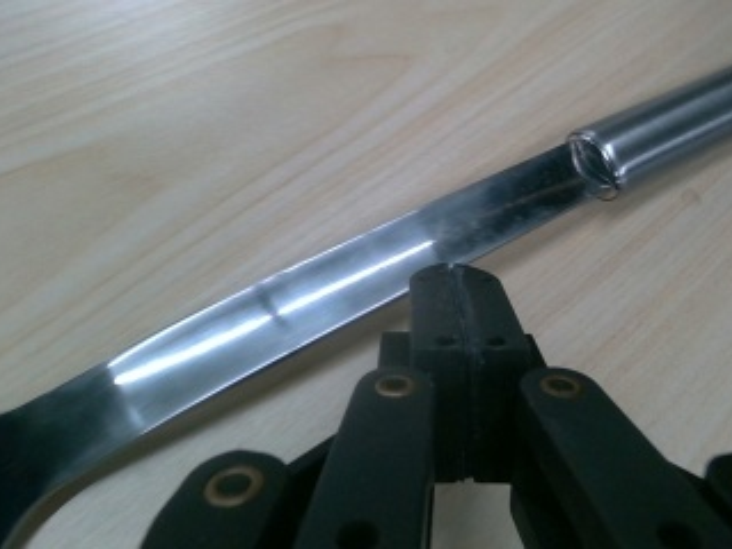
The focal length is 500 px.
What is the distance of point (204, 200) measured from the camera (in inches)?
5.02

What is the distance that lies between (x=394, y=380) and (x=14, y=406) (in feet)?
0.27

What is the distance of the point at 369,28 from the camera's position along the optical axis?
0.16m

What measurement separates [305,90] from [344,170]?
0.03 meters

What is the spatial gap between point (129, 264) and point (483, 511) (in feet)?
0.32

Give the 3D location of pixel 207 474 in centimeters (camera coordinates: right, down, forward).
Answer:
(-1.8, 2.3, 5.8)

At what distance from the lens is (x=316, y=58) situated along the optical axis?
14.9 centimetres

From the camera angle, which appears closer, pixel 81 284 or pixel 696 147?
pixel 81 284

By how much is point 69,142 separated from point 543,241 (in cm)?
12.5

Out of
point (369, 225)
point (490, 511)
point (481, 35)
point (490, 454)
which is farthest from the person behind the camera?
point (481, 35)

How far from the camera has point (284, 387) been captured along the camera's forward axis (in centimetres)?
11.0

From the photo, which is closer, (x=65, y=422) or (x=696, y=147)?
(x=65, y=422)

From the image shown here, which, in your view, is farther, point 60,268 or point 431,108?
point 431,108

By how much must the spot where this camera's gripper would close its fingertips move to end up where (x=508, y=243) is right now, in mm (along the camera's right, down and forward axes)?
(18, -15, 11)

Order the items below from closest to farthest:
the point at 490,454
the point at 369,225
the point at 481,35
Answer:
the point at 490,454, the point at 369,225, the point at 481,35

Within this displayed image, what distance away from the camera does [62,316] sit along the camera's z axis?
113mm

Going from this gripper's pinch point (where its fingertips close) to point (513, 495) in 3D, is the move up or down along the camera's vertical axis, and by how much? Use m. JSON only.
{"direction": "down", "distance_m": 0.027}

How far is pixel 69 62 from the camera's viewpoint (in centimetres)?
14.1

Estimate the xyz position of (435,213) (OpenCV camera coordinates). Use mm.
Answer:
(15, -13, 109)

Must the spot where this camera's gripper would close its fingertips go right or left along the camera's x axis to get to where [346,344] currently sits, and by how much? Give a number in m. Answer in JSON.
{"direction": "left", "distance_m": 0.022}

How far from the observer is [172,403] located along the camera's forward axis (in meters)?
0.11

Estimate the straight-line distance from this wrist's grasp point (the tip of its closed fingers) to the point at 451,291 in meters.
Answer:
0.02

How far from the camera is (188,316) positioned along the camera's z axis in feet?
0.38

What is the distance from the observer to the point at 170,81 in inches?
5.58

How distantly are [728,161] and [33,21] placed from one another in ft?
0.69

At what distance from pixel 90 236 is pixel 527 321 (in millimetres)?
107

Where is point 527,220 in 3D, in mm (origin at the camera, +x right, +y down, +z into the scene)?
(40, -13, 120)
